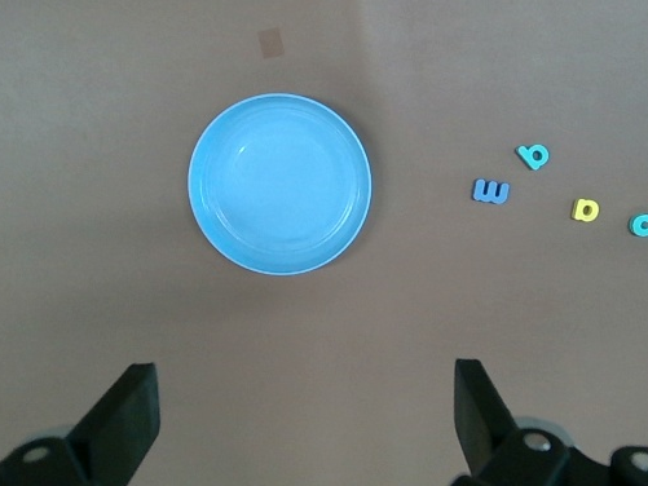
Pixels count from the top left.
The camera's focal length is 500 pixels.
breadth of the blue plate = 19.8 centimetres
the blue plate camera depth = 55.8 centimetres
